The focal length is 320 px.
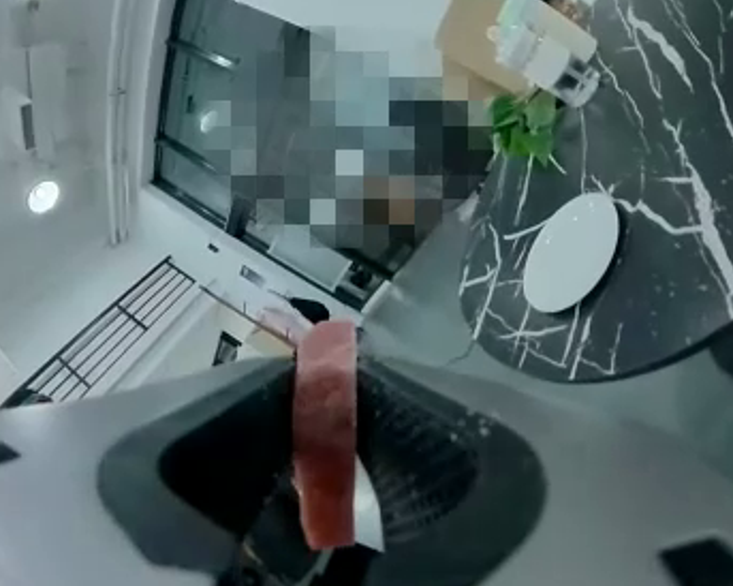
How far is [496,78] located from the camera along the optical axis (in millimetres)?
2368

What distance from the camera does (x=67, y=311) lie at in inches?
159.02

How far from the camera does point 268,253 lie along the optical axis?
5200 millimetres

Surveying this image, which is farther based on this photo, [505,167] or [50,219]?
[50,219]

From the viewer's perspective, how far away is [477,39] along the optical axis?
2.228 m

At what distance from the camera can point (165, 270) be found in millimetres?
5226

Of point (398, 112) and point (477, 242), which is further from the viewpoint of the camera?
point (398, 112)

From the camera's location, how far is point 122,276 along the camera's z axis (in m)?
4.765

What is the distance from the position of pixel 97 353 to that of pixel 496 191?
18.086ft

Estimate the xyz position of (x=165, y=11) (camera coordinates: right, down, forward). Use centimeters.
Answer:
(-258.2, -351.3, 264.0)

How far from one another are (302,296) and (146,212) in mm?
3186

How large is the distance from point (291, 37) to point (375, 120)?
4.621 ft

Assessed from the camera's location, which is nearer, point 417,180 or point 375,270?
point 417,180

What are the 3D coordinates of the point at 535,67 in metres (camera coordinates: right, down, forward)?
(0.300, -0.355, 0.434)

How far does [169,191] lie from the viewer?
15.757 feet

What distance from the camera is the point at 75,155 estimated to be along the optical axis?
3.639m

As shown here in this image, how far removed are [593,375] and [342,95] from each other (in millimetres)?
3747
